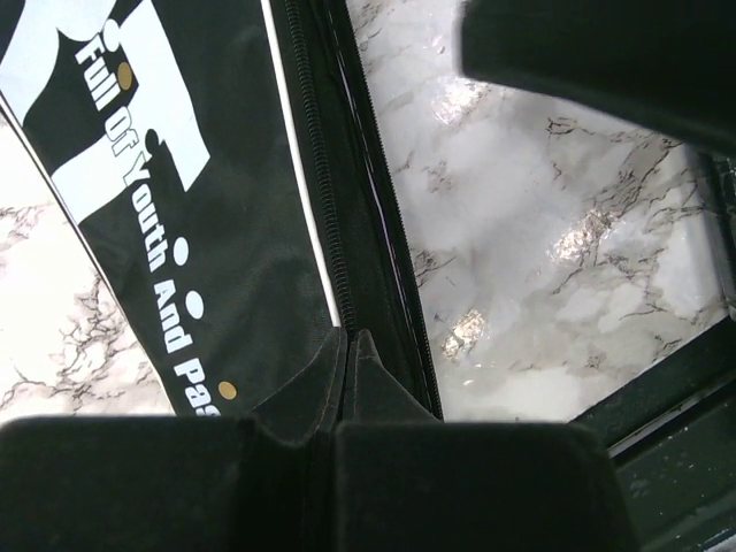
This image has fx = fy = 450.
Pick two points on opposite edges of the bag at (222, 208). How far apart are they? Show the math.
Real size ≈ 16.1 cm
Opposite edges: (84, 242), (387, 169)
Size in pixels = √((387 - 84)² + (242 - 169)²) = 312 px
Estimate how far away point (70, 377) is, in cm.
26.6
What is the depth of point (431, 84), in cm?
21.6
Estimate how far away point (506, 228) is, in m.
0.222
